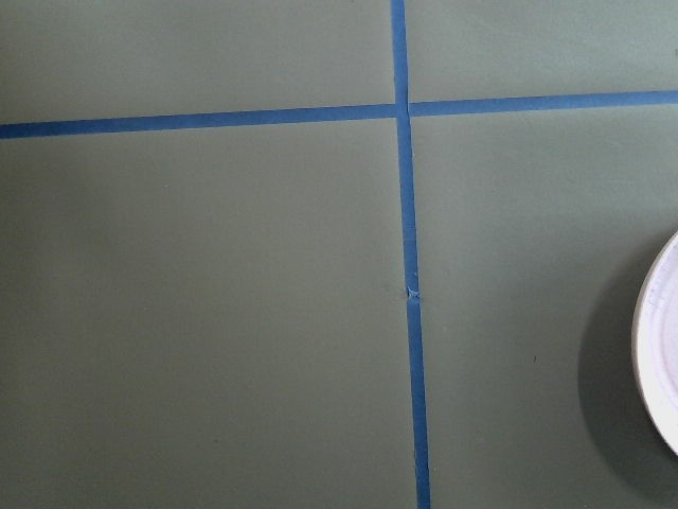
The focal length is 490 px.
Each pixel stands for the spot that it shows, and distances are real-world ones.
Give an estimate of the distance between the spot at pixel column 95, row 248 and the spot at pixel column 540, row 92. 13.5 inches
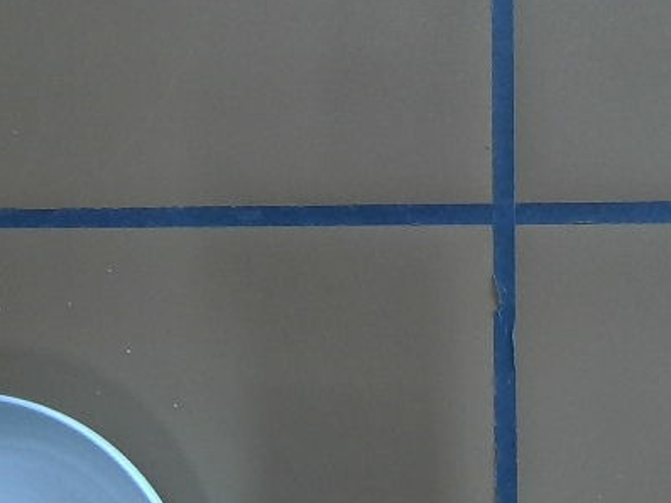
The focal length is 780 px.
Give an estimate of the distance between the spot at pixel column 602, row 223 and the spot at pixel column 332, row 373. 5.7 inches
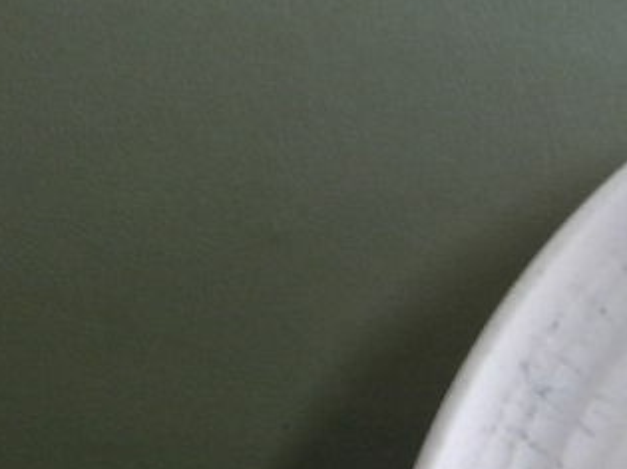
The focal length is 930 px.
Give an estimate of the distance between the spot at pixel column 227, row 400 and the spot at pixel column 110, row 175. 1.8 inches
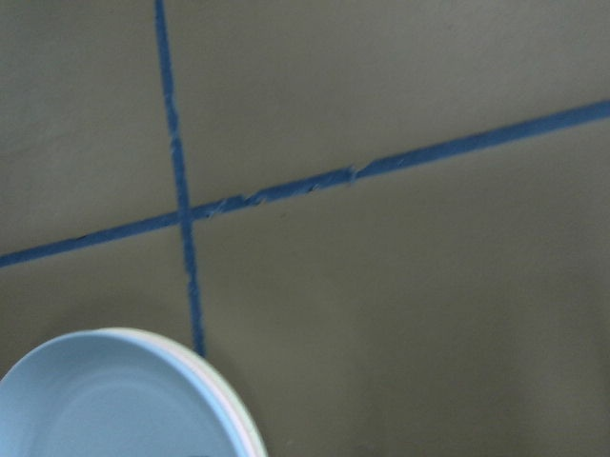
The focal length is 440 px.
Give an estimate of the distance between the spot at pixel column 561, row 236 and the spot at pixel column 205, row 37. 11.1 inches
